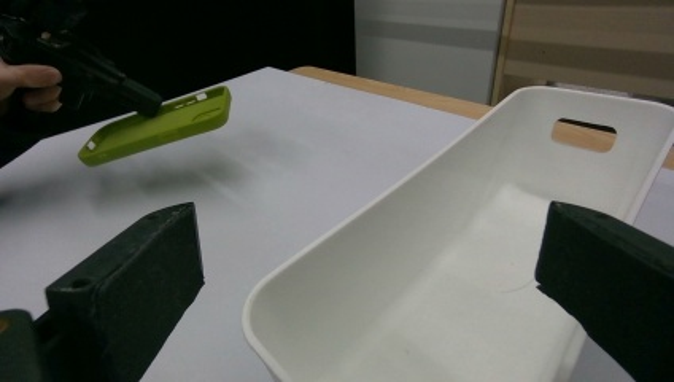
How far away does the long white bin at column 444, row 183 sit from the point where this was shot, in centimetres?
21.9 cm

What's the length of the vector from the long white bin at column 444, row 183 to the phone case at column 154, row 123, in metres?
0.300 m

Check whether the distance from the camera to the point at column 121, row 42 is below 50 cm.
Nope

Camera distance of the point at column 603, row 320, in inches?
2.9 in

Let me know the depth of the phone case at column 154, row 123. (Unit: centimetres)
35.8 cm

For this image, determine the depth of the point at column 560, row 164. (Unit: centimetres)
28.0 cm

